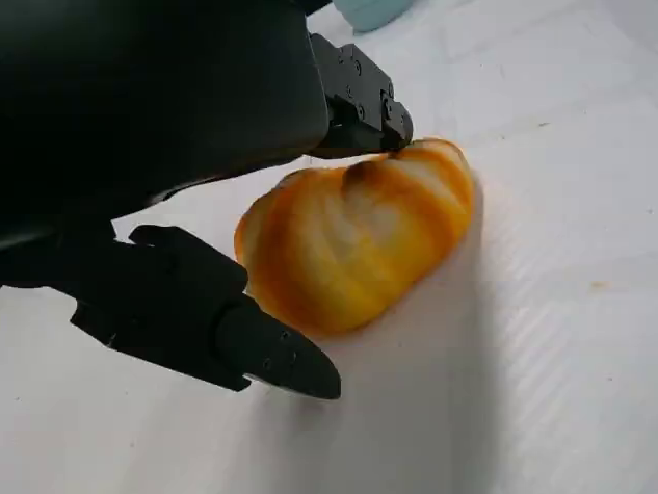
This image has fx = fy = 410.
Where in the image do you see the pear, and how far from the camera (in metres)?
I can't see the pear here.
